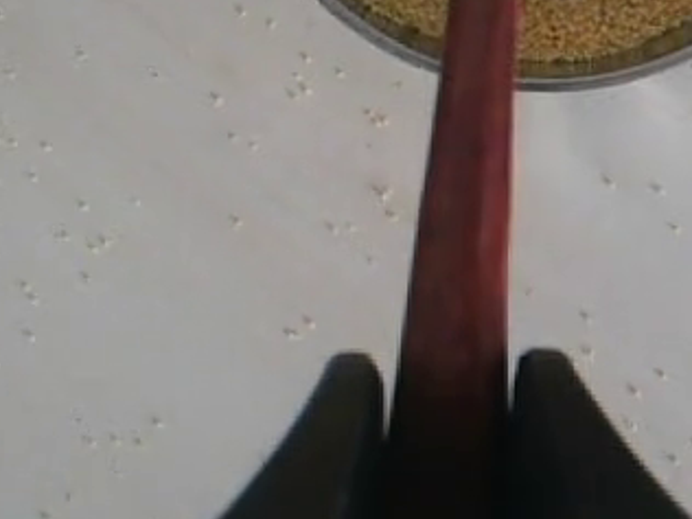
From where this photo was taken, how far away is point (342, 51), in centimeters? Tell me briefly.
Point (342, 51) lies at roughly 29.1 cm from the camera.
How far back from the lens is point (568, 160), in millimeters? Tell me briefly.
From the viewpoint of this photo, point (568, 160) is 283 mm away.
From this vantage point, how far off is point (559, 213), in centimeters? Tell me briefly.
Point (559, 213) has a depth from the camera of 28.5 cm.
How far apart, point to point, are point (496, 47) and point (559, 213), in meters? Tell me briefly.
The segment joining point (496, 47) and point (559, 213) has a length of 0.184 m.
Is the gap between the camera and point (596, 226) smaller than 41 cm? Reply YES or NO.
YES
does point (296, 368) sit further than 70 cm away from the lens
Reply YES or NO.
NO
